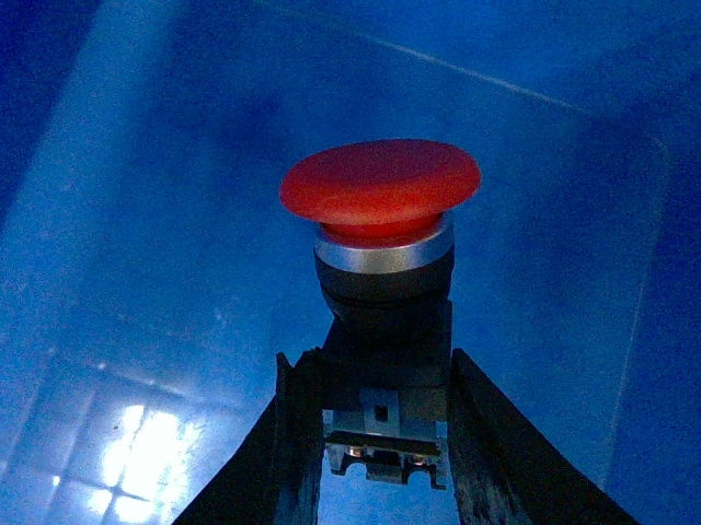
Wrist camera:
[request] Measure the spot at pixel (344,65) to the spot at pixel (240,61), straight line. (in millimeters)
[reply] 48
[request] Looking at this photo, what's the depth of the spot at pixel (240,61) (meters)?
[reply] 0.200
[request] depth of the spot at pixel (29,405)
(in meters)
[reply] 0.171
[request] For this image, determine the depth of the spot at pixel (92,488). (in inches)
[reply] 6.6
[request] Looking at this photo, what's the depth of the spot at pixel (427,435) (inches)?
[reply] 3.7
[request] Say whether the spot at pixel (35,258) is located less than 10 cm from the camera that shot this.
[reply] No.
